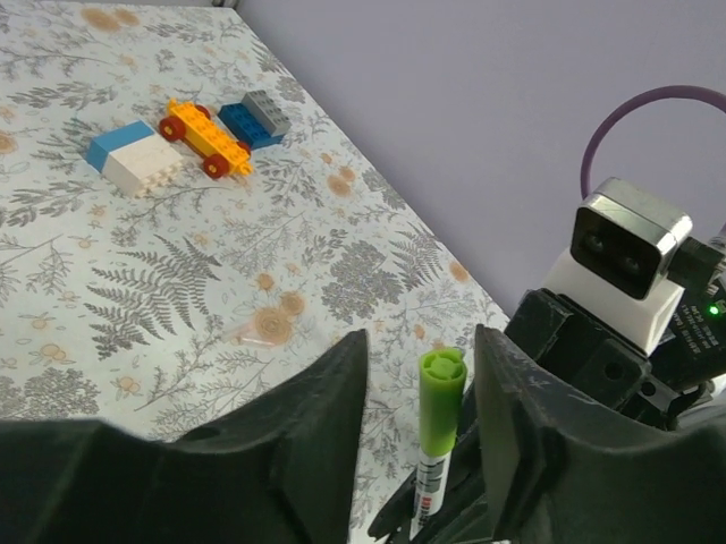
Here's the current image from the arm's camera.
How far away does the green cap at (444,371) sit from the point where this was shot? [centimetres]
About 12.1 centimetres from the camera.
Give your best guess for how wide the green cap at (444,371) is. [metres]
I'd put it at 0.010 metres.
